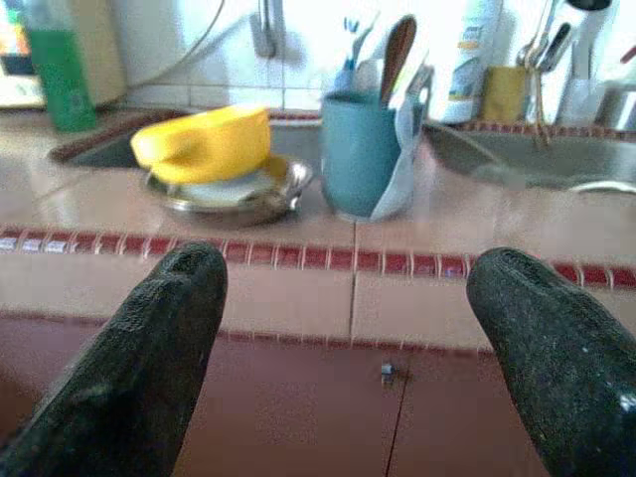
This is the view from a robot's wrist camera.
Checking: how far is pixel (353, 48) from my camera right now?
[A] 317 mm
[B] 1391 mm
[C] 2914 mm
[D] 664 mm
D

I need to know which is nearer the camera, pixel (235, 203) or pixel (89, 203).
[A] pixel (235, 203)
[B] pixel (89, 203)
A

I'd like the distance from the camera to pixel (582, 231).
[A] 2813 mm
[B] 330 mm
[C] 674 mm
[D] 1377 mm
B

checking depth order, pixel (175, 222) or pixel (50, 179) nearer the camera?
[A] pixel (50, 179)
[B] pixel (175, 222)
B

So how far away from us is pixel (9, 277) in this picture?
[A] 521 mm
[B] 317 mm
[C] 856 mm
B

